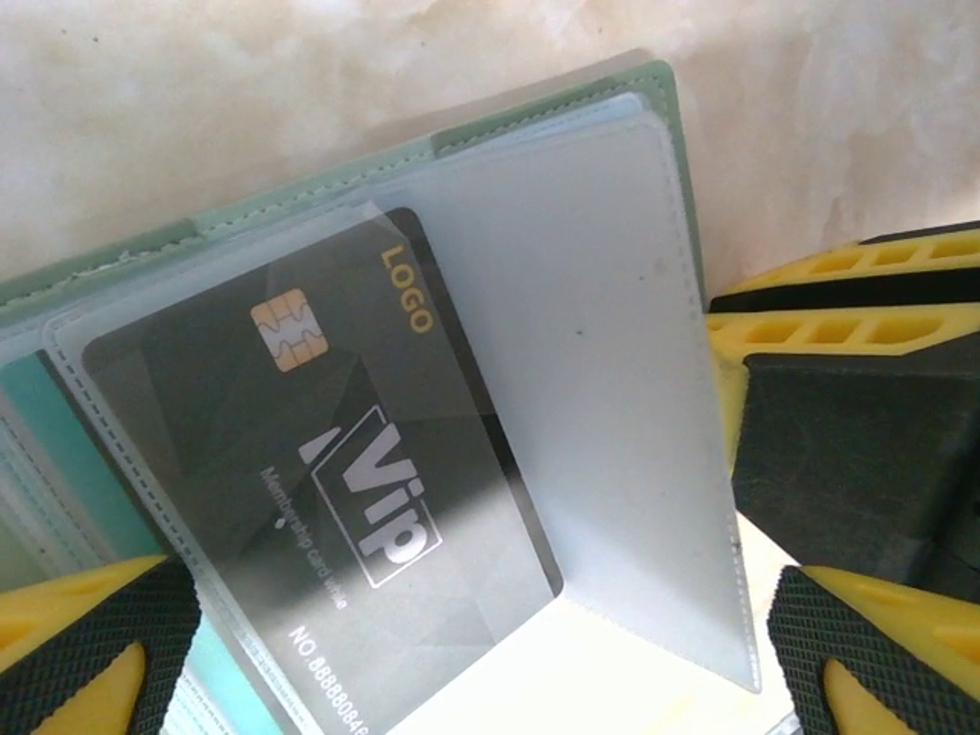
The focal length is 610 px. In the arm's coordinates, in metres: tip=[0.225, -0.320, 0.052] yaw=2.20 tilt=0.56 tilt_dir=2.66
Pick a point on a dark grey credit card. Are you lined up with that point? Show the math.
Dark grey credit card: pixel (303, 406)
Spot straight below the gripper: (417, 523)
Error right in the picture ≈ -0.021 m
Error up in the picture ≈ 0.026 m
Picture right, in the arm's axes = (cos(yaw), sin(yaw)) = (cos(2.20), sin(2.20)) = (-0.589, 0.808)
Picture up, in the arm's axes = (-sin(yaw), cos(yaw)) = (-0.808, -0.589)
Move = error right · picture right + error up · picture up = -0.021 · (-0.589, 0.808) + 0.026 · (-0.808, -0.589) = (-0.009, -0.032) m
Target = tip + move = (0.225, -0.320) + (-0.009, -0.032) = (0.216, -0.352) m
Length of the move = √((-0.009)² + (-0.032)²) = 0.033 m
Lined up (within 0.02 m)? 0.033 ≥ 0.02, so no
